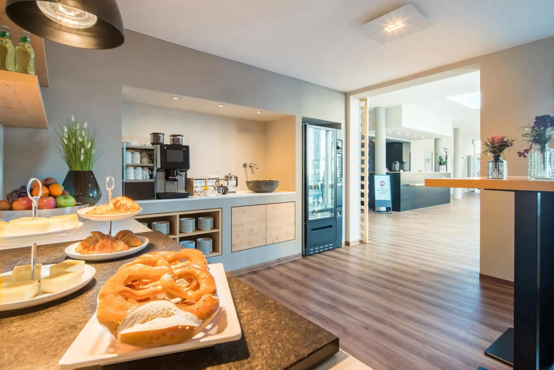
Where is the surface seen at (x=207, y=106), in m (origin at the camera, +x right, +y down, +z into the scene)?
(-0.86, -0.96, 3.46)

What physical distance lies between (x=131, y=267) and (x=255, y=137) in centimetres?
393

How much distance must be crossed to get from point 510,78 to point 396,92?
10.5ft

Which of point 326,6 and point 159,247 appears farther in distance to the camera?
point 326,6

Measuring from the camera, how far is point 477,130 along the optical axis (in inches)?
476

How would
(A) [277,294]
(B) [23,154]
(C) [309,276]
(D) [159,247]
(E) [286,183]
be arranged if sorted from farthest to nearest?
1. (E) [286,183]
2. (C) [309,276]
3. (A) [277,294]
4. (B) [23,154]
5. (D) [159,247]

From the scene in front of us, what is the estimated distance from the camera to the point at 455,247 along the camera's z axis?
457 cm

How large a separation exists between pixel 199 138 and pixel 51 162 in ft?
5.73

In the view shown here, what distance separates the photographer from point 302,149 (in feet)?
13.5

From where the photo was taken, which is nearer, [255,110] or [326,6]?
[326,6]

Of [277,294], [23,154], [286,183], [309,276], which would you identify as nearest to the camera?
[23,154]

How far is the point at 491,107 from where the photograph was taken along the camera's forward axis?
10.3 feet

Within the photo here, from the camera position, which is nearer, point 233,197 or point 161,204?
point 161,204

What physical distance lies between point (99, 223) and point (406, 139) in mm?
11106

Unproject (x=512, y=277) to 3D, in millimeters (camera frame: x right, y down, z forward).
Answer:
(2534, 997, 3008)

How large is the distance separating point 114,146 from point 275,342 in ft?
8.69

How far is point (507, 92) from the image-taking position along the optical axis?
302 centimetres

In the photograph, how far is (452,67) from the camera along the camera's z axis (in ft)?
11.2

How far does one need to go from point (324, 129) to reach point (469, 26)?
214cm

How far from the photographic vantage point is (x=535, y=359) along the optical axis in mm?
1336

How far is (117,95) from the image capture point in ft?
8.55

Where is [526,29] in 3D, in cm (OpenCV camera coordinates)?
(233, -145, 261)

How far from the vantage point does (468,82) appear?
204 inches
